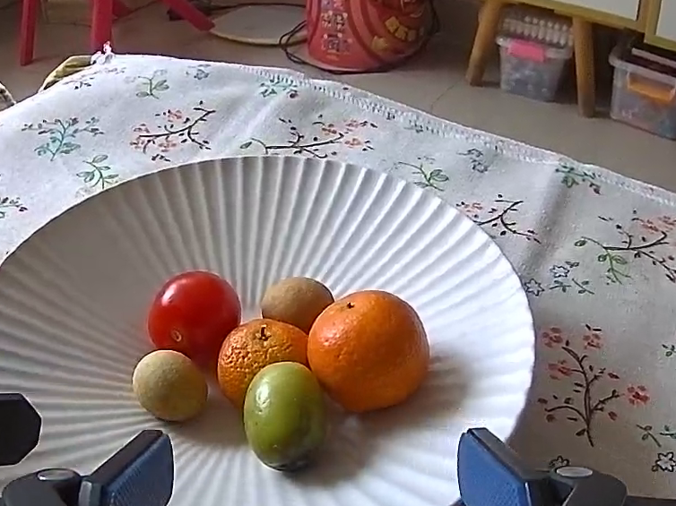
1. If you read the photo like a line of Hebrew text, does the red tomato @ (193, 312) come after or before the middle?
after
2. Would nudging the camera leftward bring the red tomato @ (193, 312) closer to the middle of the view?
yes
